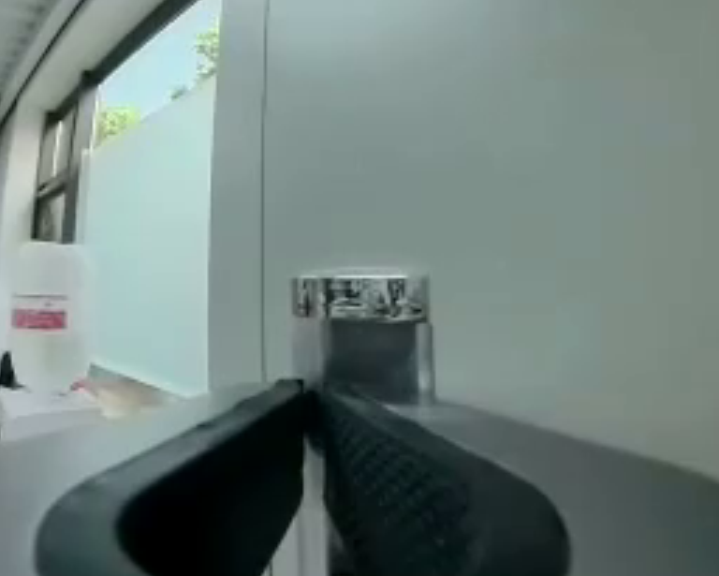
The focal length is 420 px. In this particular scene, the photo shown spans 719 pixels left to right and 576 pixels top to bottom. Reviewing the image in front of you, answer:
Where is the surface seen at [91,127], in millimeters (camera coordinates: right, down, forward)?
(-1723, -949, 2272)

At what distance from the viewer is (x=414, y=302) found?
111 millimetres

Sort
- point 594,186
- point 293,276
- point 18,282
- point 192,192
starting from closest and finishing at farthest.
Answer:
1. point 594,186
2. point 293,276
3. point 18,282
4. point 192,192

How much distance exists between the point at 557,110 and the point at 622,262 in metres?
0.031

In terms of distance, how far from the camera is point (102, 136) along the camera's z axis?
2.161 m

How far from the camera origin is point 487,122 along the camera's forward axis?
8.3cm

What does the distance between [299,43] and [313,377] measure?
0.099 meters

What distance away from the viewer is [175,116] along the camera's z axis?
1610 millimetres

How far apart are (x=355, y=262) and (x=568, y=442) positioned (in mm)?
67

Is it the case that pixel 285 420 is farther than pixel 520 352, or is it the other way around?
pixel 285 420

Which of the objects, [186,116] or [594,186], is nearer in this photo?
[594,186]

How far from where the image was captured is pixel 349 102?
103 mm

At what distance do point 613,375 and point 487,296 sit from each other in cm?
2.8

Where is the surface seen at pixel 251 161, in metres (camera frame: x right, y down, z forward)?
(-0.034, -0.039, 0.127)

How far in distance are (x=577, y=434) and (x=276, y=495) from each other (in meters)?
0.069

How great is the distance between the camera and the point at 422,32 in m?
0.089

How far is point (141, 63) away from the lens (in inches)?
73.45

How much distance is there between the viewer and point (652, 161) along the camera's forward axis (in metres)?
0.066

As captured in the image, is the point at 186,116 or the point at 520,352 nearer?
the point at 520,352

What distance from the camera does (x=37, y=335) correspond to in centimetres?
105.6

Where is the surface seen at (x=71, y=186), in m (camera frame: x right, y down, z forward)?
(-1.808, -0.555, 2.281)

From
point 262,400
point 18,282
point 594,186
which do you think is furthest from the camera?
point 18,282

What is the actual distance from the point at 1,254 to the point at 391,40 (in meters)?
3.670
